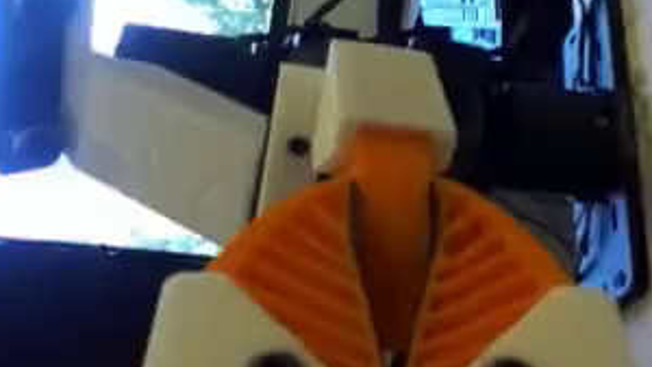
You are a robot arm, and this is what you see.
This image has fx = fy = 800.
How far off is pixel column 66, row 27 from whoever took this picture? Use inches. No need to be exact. Depth: 13 in.
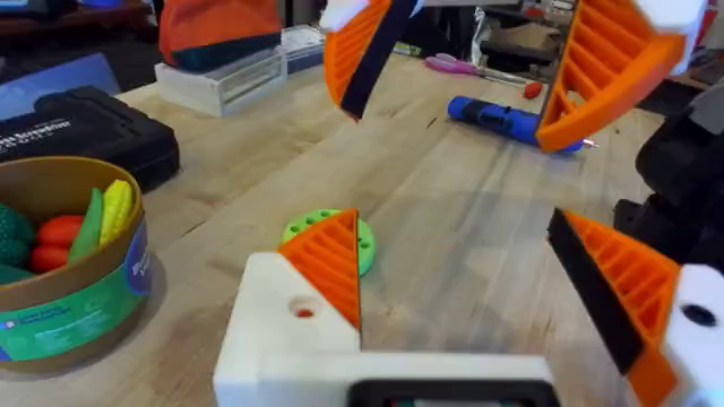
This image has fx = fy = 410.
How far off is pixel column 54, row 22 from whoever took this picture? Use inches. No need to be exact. Depth: 47 in.
